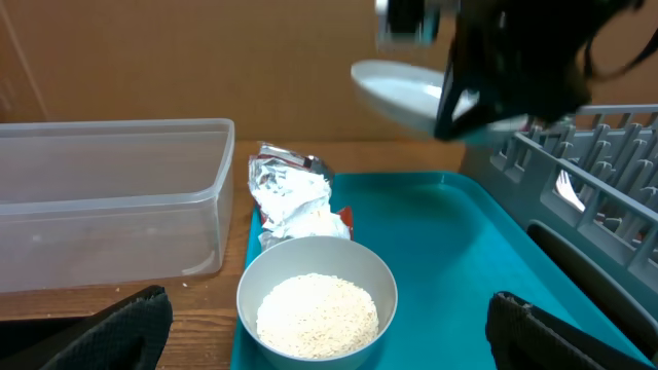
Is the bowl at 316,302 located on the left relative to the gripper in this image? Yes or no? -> yes
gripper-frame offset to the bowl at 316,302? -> left by 0.5 inches / down by 5.4 inches / forward by 5.4 inches
